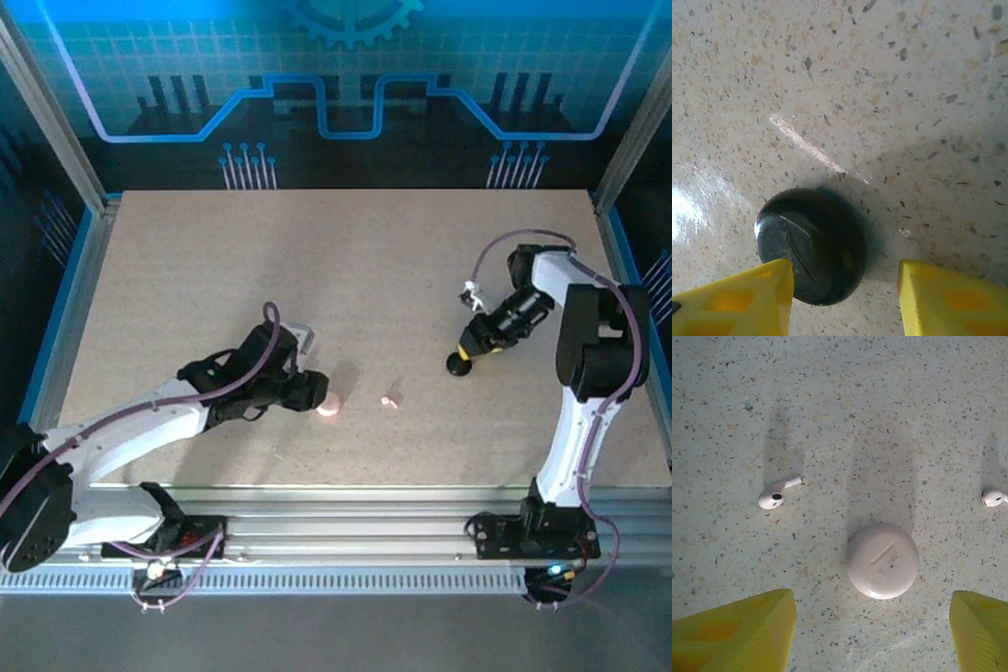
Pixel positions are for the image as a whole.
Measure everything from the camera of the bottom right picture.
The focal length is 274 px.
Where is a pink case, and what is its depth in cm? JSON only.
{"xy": [883, 560], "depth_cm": 17.2}
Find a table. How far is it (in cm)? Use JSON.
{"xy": [938, 413], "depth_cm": 22.3}
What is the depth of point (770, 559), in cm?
17.4
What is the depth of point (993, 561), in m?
0.216
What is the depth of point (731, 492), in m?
0.174
